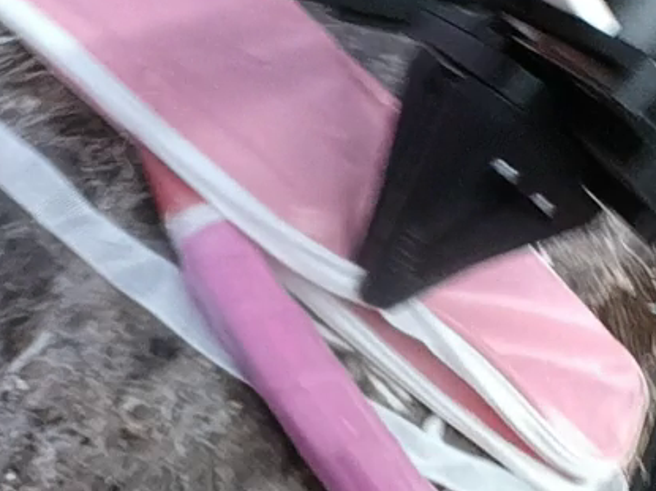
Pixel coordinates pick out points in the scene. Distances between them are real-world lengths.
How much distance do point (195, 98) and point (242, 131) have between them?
2.6cm

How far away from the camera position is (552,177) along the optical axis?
0.462 ft

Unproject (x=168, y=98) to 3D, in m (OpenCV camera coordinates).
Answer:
(-0.065, -0.060, 0.210)

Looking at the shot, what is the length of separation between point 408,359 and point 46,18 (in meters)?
0.21

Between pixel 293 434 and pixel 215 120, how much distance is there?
12.6 cm

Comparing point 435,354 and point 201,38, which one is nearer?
point 435,354

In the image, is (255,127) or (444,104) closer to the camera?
(444,104)

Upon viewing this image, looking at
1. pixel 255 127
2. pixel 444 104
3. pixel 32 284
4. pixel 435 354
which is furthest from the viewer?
pixel 255 127

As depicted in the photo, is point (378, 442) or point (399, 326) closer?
point (378, 442)

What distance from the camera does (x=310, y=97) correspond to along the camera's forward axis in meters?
0.24

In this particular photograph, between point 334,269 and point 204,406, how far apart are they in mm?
60

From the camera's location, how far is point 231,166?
0.20 meters

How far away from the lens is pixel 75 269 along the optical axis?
6.75 inches

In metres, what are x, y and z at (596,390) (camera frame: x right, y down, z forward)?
(0.112, 0.060, 0.201)

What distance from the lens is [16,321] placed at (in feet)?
0.51

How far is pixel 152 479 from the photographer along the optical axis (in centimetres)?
14.5

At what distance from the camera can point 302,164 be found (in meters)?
0.22

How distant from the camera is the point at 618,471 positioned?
7.41 inches

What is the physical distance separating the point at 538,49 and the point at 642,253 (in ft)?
0.79

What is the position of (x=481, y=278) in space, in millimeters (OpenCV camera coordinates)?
(61, 13, 212)

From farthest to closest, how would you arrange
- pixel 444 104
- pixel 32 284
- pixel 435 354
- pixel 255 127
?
pixel 255 127 → pixel 435 354 → pixel 32 284 → pixel 444 104

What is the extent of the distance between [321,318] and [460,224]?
6.1 cm

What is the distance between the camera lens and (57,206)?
18.1 centimetres
